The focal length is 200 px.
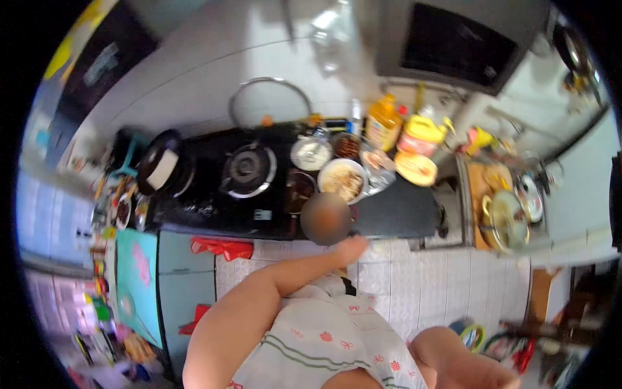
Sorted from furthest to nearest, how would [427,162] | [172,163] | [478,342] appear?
[478,342]
[427,162]
[172,163]

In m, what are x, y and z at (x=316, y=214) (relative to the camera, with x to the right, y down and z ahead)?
(-0.020, 0.041, 0.684)

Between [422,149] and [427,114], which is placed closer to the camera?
[427,114]

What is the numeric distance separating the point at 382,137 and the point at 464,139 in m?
0.441

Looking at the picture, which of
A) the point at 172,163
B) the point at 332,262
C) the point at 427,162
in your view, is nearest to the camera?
the point at 332,262

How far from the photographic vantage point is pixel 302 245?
1476 millimetres

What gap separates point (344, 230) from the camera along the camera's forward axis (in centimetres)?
67.2

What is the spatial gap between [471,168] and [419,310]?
1156mm

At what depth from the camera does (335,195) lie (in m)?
0.696

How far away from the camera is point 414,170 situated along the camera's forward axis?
70.7 cm

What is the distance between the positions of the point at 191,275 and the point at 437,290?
73.34 inches

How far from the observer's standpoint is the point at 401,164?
718mm

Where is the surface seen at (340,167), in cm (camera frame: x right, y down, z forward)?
(6.6, -13.1, 74.0)

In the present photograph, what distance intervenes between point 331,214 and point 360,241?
145 millimetres

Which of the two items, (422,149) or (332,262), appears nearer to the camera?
(332,262)

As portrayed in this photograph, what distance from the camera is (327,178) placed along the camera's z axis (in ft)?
2.380

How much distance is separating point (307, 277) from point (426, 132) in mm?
600

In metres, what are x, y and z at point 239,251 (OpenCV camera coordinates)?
(-0.547, 0.324, 1.209)

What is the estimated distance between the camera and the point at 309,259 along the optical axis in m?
0.477

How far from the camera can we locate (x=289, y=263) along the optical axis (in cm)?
44.0

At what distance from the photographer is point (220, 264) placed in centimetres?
144.5

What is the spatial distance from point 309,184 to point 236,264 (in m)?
1.132
